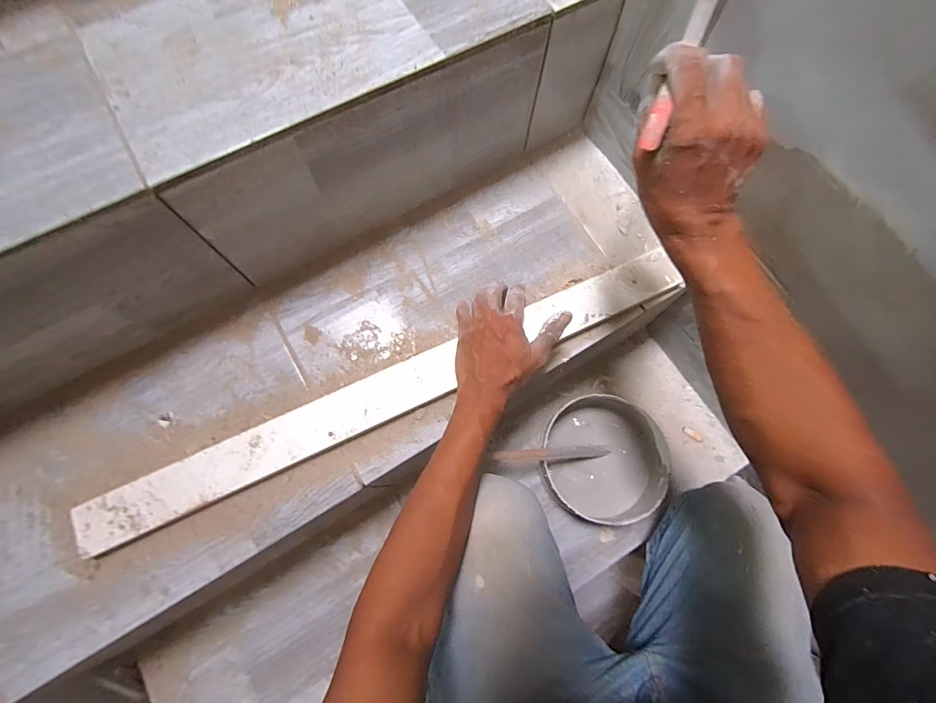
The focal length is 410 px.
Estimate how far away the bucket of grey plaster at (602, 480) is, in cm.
61.4
